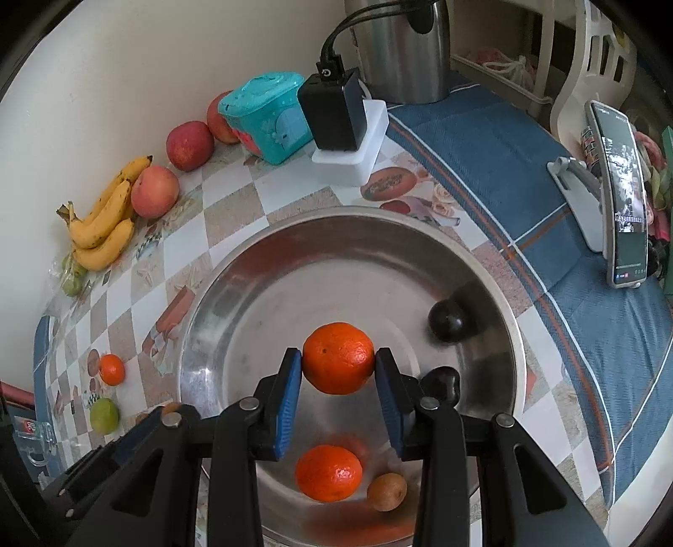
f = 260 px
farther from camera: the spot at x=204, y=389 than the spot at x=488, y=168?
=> no
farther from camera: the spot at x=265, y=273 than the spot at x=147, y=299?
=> no
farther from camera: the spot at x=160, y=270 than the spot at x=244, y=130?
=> yes
